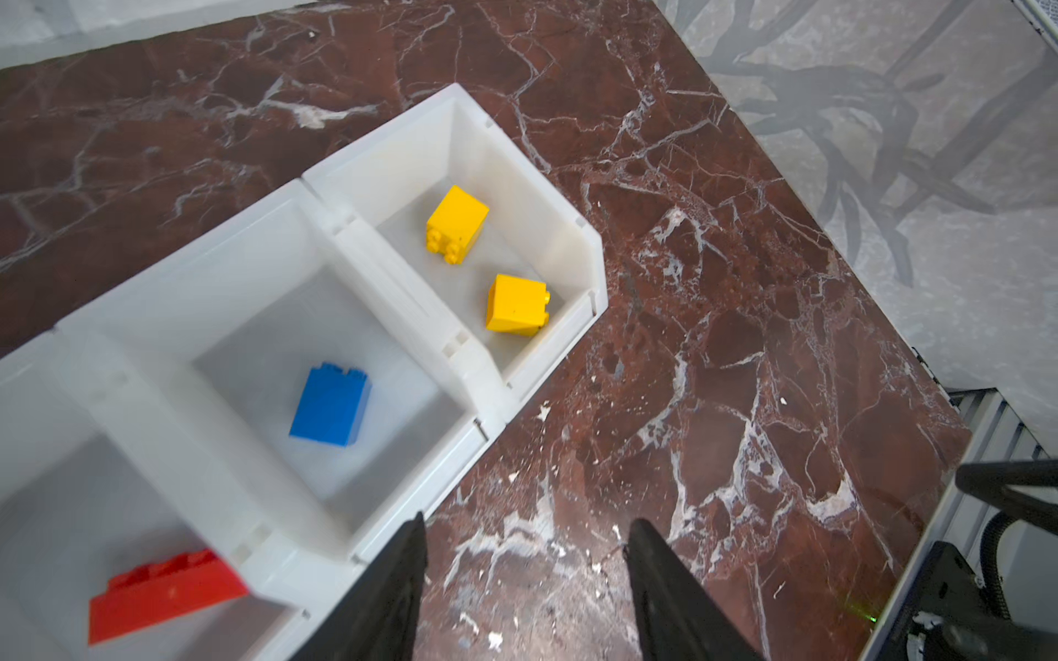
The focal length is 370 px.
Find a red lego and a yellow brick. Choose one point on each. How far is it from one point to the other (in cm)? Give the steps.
Red lego: at (163, 590), depth ~ 18.3 cm
Yellow brick: at (453, 226), depth ~ 27.4 cm
Gap in the image plane ~ 22.9 cm
Depth gap = 27.4 - 18.3 = 9.1 cm
Straight-line distance = sqrt(gap in the image plane**2 + depth gap**2) = sqrt(22.9**2 + 9.1**2) = 24.6 cm
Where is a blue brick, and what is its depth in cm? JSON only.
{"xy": [328, 416], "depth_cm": 22.0}
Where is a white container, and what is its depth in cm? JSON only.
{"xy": [152, 462], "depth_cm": 15.9}
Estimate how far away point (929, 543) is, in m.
0.359
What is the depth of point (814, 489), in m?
0.342
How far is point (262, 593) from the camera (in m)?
0.160
